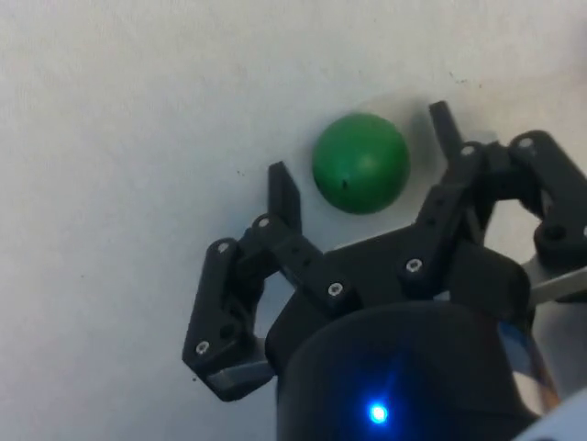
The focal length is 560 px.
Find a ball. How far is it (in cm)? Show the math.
Location: (359, 163)
Endpoints: (360, 112), (360, 214)
Size in pixels = 214 - 112 = 102 px
Actual size ~ 4.4 cm
Distance = focal length * actual size / size in pixels = 560 * 4.4 / 102 = 24.2 cm
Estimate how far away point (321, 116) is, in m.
0.259
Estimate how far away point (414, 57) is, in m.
0.244
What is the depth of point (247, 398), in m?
0.368
